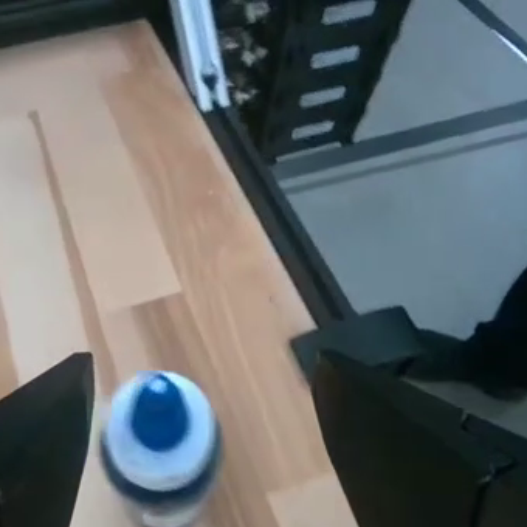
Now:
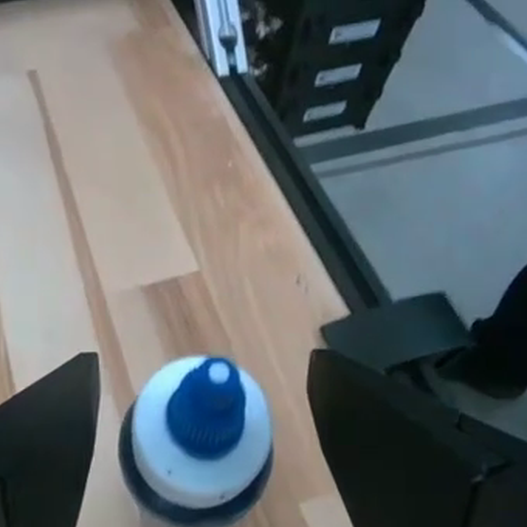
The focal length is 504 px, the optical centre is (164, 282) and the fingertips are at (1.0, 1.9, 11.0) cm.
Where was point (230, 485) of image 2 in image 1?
[183, 471]
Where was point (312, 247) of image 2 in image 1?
[285, 268]
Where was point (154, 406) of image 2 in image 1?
[119, 412]
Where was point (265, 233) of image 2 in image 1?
[242, 256]
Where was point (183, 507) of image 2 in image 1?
[149, 491]
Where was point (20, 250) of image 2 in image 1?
[25, 275]
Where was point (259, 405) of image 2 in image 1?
[202, 407]
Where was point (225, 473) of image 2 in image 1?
[178, 461]
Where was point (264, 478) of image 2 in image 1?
[216, 465]
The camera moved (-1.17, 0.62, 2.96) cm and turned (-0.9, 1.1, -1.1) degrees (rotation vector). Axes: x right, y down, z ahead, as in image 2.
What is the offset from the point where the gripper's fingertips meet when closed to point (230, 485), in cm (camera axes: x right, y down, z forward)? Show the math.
In image 1: (183, 471)
Lens distortion: small
With the camera's turn undone = (183, 471) rotated by (0.9, -1.1, 1.1) degrees = (170, 462)
Shift in x = 170 - 230 = -60 px
Pixels from centre = 170 - 164 = 6 px
Depth = (focal length * move right - pixels from centre * move ahead) / shift = (504 * (-1.17) - 6 * 2.96) / (-60) = (-589.68 - 17.76) / (-60) = -607.44 / (-60) = 10.1 cm
Right of the camera = (x - centre x) * depth / focal length = (230 - 164) * 10.1 / 504 = 1.3 cm
Down from the camera = (y - centre y) * depth / focal length = (485 - 282) * 10.1 / 504 = 4.1 cm
Offset = (right, down, depth) - fingertips = (1.3, 4.1, 10.1) - (1.0, 1.9, 11.0) = (0.3, 2.2, -0.9) cm
Between the fingers? maybe
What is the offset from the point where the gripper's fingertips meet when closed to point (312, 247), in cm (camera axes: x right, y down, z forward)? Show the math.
In image 1: (285, 268)
Lens distortion: small
With the camera's turn undone = (285, 268) rotated by (0.9, -1.1, 1.1) degrees = (275, 262)
Shift in x = 275 - 312 = -37 px
Pixels from centre = 275 - 164 = 111 px
Depth = (focal length * move right - pixels from centre * move ahead) / shift = (504 * (-1.17) - 111 * 2.96) / (-37) = (-589.68 - 328.56) / (-37) = -918.24 / (-37) = 24.8 cm
Right of the camera = (x - centre x) * depth / focal length = (312 - 164) * 24.8 / 504 = 7.3 cm
Down from the camera = (y - centre y) * depth / focal length = (247 - 282) * 24.8 / 504 = -1.7 cm
Offset = (right, down, depth) - fingertips = (7.3, -1.7, 24.8) - (1.0, 1.9, 11.0) = (6.3, -3.6, 13.8) cm
Between the fingers? no
